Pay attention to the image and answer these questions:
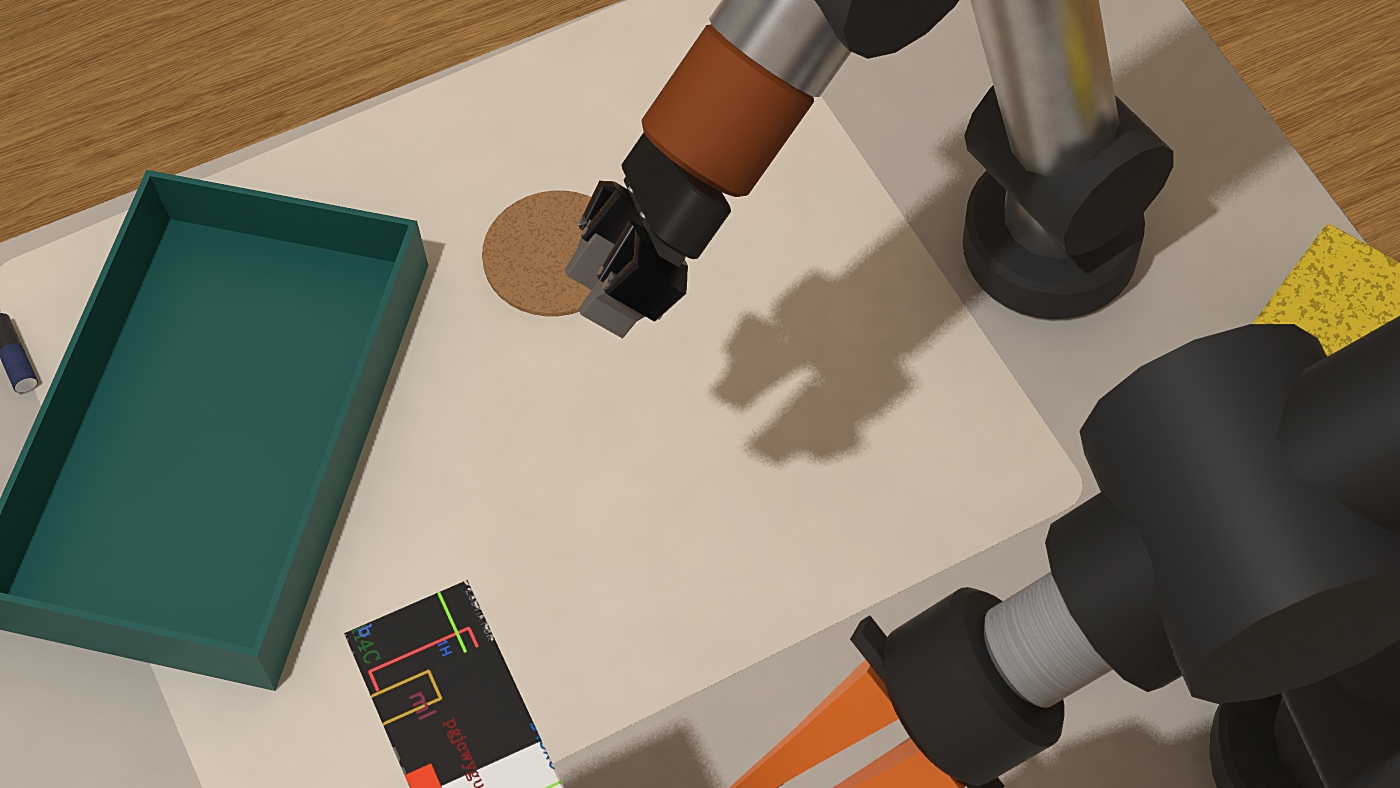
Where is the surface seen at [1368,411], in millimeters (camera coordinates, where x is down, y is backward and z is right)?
(6, -778, 235)

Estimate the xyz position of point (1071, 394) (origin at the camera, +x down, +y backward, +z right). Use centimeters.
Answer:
(0.0, -126.1, 21.2)

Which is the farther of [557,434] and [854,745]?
[557,434]

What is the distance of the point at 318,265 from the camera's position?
1317 mm

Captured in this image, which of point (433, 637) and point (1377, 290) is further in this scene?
point (1377, 290)

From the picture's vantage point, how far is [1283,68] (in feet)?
8.286

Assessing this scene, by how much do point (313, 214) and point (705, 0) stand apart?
29.7 cm

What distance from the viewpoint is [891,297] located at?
129.7cm

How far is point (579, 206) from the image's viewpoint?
1.331 m

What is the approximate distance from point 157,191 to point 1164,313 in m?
0.596

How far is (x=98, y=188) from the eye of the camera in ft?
8.185

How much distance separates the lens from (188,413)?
4.165ft

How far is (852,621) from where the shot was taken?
1.196 meters

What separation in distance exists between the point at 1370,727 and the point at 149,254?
74.5cm

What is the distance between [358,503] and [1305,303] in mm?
544

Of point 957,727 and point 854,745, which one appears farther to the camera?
point 854,745

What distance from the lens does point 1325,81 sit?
2.515m
